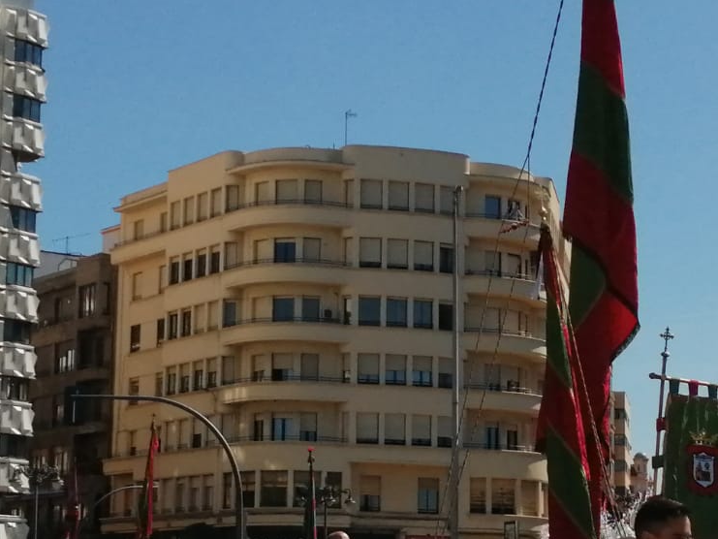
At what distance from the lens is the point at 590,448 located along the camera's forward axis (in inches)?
393

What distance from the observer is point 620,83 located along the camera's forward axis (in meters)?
9.98

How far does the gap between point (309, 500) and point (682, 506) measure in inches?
1786

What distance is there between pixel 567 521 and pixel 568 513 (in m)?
0.04

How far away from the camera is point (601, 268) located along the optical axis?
9.68 meters

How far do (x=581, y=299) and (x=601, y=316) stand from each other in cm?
13

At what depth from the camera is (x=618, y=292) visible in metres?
9.71

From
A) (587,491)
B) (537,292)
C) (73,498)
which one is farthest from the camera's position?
(73,498)

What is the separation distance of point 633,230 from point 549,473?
1.30 meters

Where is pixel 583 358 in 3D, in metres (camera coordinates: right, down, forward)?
(1.15, 0.45, 9.88)

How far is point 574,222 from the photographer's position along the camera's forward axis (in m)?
9.63

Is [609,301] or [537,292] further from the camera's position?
[537,292]

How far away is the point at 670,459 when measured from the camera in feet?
146

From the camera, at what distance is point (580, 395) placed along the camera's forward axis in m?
9.84

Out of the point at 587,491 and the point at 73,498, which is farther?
the point at 73,498

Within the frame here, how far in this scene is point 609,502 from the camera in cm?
1010

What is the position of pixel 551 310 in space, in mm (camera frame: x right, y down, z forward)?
(981, 210, 9797)

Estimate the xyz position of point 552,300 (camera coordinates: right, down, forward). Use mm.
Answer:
(1002, 158, 9962)

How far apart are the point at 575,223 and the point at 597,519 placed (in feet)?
5.27

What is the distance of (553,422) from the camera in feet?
31.7

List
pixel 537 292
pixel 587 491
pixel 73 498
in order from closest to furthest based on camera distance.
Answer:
pixel 587 491
pixel 537 292
pixel 73 498

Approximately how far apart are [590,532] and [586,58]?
246 cm
